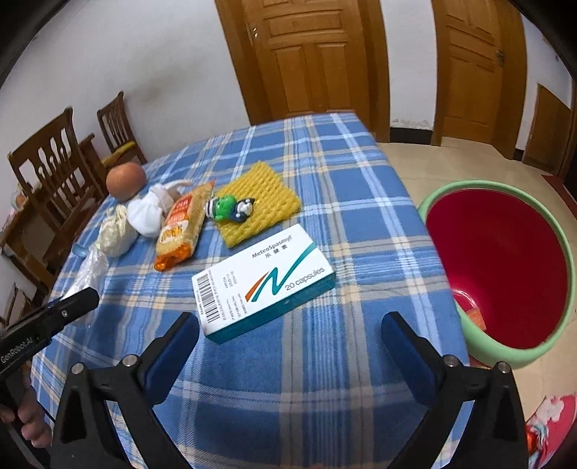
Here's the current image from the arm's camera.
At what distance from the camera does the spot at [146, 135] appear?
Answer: 1372 millimeters.
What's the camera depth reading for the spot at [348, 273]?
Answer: 147 millimeters.
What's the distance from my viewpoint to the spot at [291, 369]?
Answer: 115 millimeters.
